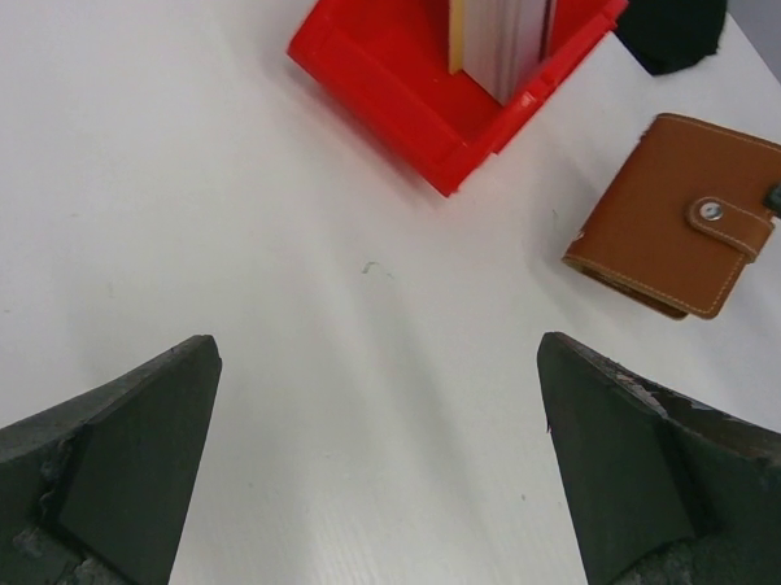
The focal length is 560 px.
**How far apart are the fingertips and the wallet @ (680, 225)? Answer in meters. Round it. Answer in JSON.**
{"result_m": 0.21}

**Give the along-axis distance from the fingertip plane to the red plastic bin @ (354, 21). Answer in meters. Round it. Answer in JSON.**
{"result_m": 0.24}

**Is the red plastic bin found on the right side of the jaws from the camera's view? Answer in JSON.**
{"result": false}

